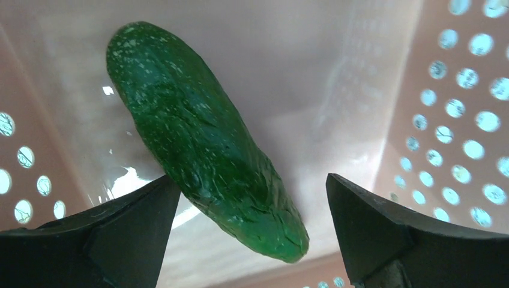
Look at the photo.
Measured from the fingertips, the cucumber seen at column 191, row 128 is 5.5 cm away.
